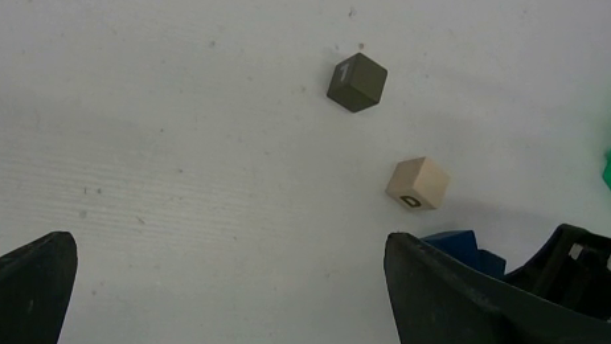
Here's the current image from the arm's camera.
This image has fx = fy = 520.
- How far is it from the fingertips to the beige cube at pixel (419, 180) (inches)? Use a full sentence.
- The beige cube at pixel (419, 180) lies roughly 10.7 in from the fingertips.
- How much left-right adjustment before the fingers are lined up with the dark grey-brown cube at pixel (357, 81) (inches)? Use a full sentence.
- The lateral shift required before the jaws line up with the dark grey-brown cube at pixel (357, 81) is 3.3 in right.
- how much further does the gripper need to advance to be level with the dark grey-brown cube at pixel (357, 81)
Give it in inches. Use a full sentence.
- To be level with the dark grey-brown cube at pixel (357, 81), the gripper must still advance 8.7 in.
